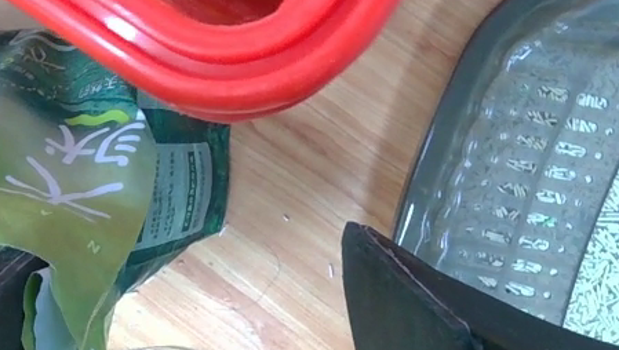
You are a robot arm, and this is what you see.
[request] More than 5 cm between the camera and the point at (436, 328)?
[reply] Yep
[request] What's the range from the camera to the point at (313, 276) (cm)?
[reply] 33.7 cm
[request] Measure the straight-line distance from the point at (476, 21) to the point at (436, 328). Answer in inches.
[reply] 10.0 in
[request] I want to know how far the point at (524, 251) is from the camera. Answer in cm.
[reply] 25.9 cm
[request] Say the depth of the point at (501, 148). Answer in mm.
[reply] 252 mm
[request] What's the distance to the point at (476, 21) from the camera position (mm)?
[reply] 315 mm
